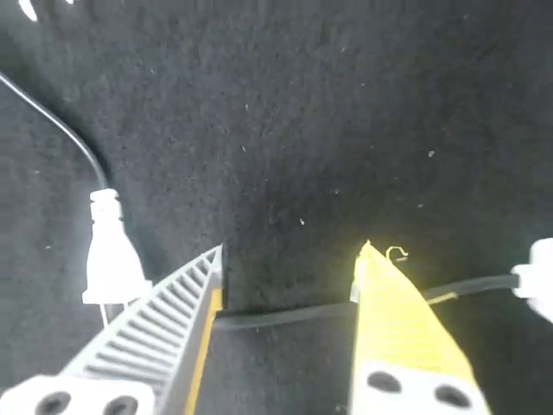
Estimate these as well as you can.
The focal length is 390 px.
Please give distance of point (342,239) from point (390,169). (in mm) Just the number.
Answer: 31
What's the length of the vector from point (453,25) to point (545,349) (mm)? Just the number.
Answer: 125
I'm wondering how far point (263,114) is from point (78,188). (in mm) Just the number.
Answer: 72
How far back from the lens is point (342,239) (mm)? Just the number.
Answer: 145
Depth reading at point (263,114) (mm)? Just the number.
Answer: 139
